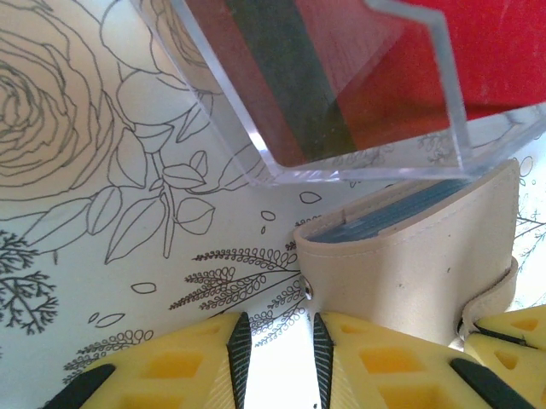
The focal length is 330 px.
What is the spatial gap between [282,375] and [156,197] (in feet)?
0.23

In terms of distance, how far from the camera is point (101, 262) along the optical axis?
7.2 cm

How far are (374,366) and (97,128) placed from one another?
0.07 meters

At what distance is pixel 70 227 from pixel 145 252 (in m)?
0.02

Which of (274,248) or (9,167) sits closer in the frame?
(9,167)

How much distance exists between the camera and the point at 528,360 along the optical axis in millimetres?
86

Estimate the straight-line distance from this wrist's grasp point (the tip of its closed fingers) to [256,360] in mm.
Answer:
15

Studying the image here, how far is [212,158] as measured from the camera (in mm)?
77

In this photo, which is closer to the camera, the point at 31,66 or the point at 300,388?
the point at 31,66

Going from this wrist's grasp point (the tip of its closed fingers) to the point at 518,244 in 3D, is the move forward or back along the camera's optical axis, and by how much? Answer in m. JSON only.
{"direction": "forward", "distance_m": 0.059}

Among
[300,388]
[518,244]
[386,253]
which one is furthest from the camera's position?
[518,244]

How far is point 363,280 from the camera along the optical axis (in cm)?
8.2

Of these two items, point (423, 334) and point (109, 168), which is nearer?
point (109, 168)

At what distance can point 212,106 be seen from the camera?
7.3 cm

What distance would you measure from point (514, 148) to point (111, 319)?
0.494ft

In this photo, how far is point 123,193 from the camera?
70 mm

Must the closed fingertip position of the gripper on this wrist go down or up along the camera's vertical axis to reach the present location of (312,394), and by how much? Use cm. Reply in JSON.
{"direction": "down", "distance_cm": 3.2}

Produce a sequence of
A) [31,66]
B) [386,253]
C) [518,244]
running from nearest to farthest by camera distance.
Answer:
[31,66], [386,253], [518,244]

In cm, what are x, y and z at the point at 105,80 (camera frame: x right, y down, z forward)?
(-3.3, -2.4, 6.3)

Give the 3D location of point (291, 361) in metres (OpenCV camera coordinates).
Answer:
(0.005, 0.050, 0.106)

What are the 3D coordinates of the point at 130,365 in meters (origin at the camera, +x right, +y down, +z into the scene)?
(-0.028, 0.031, 0.063)

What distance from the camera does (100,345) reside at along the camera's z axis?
0.250ft

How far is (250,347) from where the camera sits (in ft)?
0.32

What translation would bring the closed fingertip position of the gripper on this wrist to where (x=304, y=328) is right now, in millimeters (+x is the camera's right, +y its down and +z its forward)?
(7, 5, 11)

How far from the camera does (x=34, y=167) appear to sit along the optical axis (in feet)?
0.20

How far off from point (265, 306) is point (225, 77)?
0.06 m

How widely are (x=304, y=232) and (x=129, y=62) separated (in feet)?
0.19
